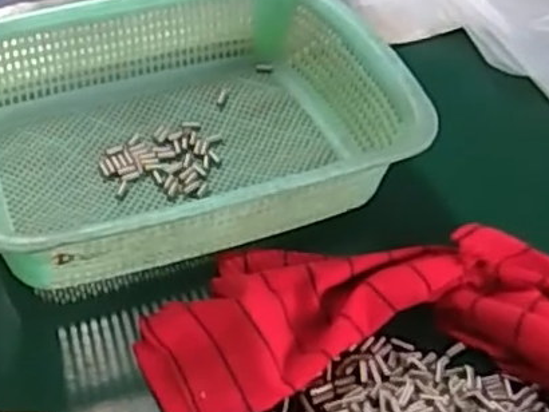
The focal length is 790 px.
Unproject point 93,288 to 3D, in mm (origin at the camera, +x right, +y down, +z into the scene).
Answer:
(-112, 51, 484)

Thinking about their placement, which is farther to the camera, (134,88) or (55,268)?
(134,88)

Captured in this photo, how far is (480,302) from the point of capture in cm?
46.1

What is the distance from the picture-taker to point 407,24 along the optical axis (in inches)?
27.06

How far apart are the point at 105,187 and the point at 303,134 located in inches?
5.89

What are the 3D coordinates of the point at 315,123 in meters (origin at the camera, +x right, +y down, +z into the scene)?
(0.029, -0.061, 0.584)

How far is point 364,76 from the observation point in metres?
0.547

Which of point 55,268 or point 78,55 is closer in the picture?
point 55,268

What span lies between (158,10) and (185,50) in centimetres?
4.2

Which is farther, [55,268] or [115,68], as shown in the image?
[115,68]

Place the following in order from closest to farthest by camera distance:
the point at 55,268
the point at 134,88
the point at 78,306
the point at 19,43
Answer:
the point at 55,268
the point at 78,306
the point at 19,43
the point at 134,88

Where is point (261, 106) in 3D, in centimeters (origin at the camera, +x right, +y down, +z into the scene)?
(-1.0, -7.5, 58.7)

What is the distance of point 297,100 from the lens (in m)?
0.599

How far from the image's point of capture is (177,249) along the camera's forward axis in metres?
0.467

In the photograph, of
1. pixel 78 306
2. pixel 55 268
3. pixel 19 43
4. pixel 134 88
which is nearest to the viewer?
pixel 55 268

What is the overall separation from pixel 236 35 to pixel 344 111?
0.111m

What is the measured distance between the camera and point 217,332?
0.436m

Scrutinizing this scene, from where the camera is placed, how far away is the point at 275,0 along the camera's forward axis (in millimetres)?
588

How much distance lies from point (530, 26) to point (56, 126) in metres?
0.418

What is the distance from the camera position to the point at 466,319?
46.4cm

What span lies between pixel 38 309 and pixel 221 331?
12.5cm

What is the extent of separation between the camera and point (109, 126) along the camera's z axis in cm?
56.5

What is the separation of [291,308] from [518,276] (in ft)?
0.425
